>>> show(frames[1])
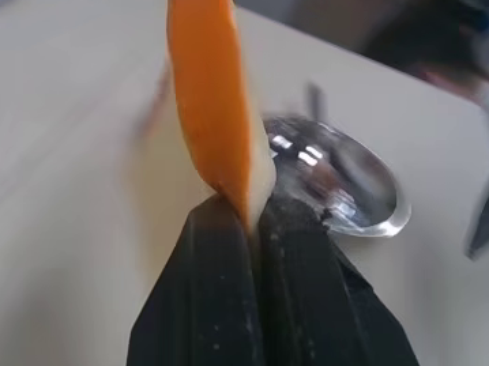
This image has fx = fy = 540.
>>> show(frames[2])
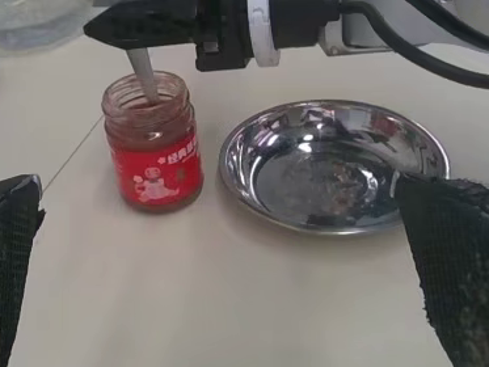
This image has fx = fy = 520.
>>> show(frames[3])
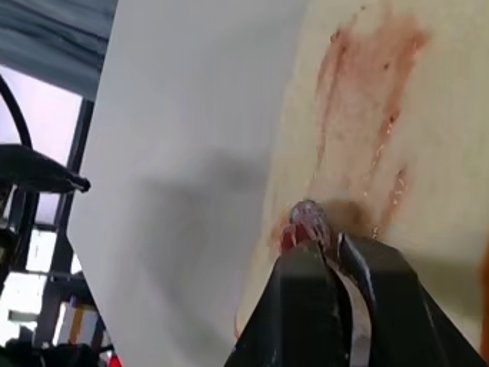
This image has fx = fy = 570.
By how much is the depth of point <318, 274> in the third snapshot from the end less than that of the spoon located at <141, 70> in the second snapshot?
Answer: 22.4 cm
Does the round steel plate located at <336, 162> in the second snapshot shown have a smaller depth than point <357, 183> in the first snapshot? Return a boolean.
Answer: true
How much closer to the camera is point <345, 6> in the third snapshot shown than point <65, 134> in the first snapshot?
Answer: 20.1 cm
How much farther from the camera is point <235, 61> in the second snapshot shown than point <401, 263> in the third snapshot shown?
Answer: 19.5 cm
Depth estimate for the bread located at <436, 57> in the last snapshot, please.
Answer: 13.7 cm
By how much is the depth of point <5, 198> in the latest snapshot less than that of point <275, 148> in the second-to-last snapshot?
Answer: 8.4 cm
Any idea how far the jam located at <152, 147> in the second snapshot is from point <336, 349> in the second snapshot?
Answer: 14.1 cm
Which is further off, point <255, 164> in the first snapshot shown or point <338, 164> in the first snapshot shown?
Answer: point <338, 164> in the first snapshot shown
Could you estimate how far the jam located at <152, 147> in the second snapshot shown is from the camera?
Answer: 29.4 cm
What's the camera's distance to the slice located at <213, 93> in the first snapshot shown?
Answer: 9.2 cm
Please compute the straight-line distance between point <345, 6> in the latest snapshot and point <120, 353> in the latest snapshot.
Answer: 30.0 cm
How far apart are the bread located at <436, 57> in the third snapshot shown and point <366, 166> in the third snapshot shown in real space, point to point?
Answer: 3.4 cm
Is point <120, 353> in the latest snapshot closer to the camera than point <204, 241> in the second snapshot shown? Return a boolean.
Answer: false
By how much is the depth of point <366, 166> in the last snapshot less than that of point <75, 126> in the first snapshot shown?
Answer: 24.5 cm
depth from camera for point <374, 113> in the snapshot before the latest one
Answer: 36.4 cm
